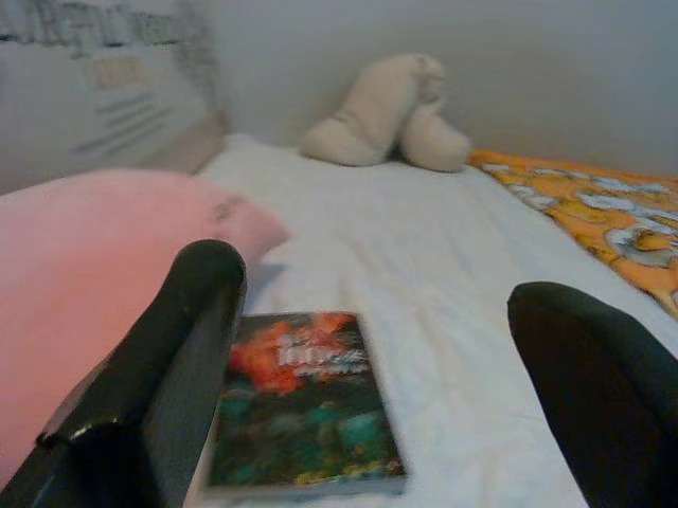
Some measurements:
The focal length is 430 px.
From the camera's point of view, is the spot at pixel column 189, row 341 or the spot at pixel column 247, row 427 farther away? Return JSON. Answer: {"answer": "spot at pixel column 247, row 427"}
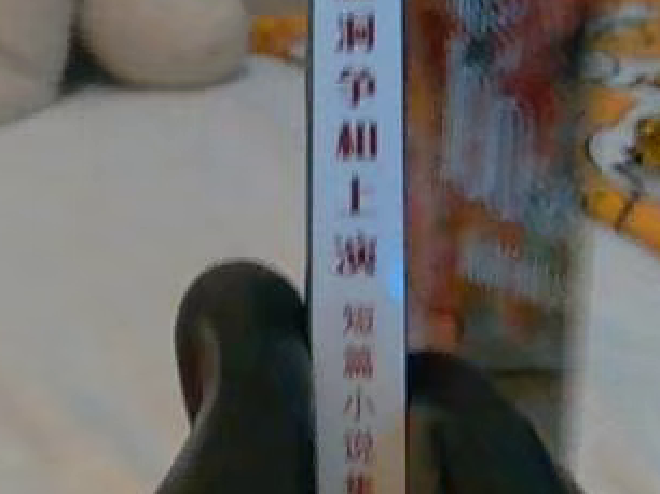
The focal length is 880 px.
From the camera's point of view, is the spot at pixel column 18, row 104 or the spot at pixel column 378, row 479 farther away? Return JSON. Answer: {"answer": "spot at pixel column 18, row 104"}
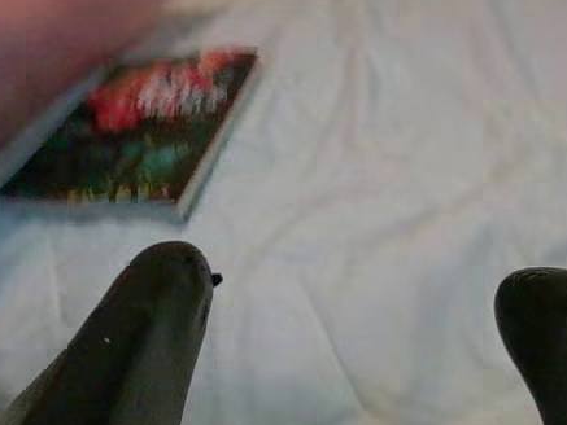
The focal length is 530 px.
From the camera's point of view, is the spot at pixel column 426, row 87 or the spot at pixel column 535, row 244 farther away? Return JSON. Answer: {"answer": "spot at pixel column 426, row 87"}
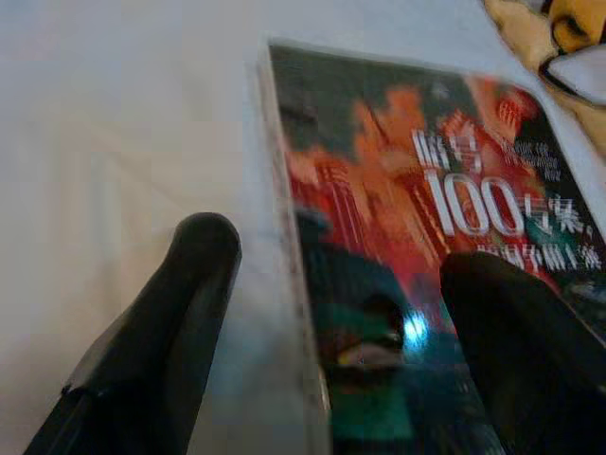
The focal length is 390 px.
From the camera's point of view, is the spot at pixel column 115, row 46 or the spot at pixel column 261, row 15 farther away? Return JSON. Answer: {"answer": "spot at pixel column 261, row 15"}
